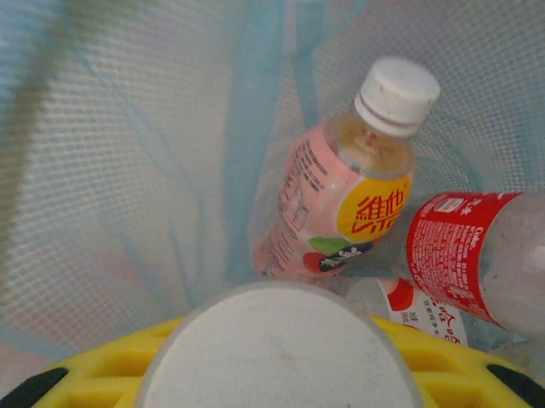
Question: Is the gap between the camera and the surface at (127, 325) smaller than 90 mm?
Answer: No

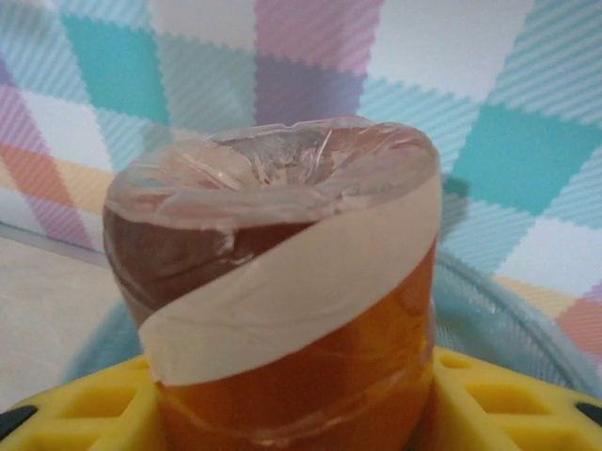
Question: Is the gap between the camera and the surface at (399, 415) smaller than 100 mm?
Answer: Yes

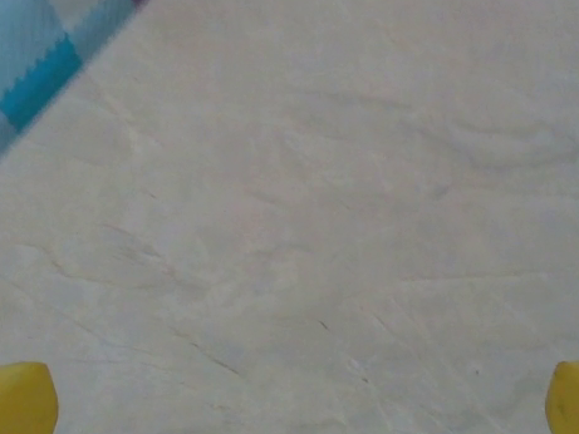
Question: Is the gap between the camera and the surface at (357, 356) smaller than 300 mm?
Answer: Yes

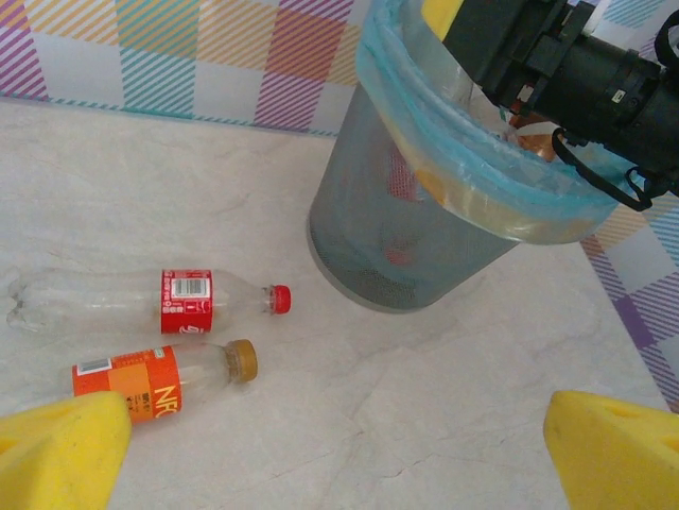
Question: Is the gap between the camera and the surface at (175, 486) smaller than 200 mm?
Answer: No

